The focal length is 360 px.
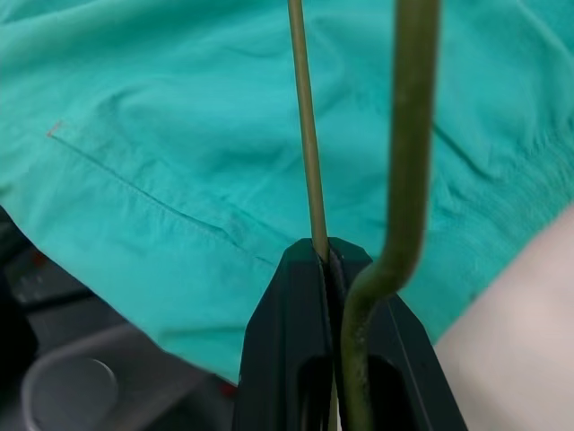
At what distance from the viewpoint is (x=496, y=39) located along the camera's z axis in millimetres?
158

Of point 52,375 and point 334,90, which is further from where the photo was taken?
point 52,375

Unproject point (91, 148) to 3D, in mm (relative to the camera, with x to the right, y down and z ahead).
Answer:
(-88, -31, 162)

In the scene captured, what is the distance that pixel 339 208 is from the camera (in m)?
0.153

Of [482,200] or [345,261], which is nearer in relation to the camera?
[345,261]

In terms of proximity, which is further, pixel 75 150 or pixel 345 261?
pixel 75 150

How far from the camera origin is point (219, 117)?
0.160 m

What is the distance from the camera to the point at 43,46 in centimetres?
18.0

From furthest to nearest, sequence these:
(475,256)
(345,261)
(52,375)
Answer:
(52,375), (475,256), (345,261)

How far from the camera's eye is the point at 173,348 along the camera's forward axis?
14.3cm

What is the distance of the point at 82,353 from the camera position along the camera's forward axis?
11.27 inches

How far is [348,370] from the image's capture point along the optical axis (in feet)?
0.202

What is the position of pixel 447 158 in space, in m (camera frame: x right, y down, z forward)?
(0.073, -0.025, 0.154)

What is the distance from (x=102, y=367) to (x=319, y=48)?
285 mm

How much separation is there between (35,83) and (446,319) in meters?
0.221

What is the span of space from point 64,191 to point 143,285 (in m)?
0.059

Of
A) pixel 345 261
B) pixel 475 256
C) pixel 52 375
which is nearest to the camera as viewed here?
pixel 345 261

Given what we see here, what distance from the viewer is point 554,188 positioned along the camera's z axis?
15.0 centimetres

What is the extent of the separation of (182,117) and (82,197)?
5.8 centimetres

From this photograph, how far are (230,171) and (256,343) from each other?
0.110 metres

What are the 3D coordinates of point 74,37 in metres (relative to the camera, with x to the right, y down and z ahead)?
(-0.106, -0.091, 0.180)

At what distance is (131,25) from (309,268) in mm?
166

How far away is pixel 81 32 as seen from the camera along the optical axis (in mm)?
180
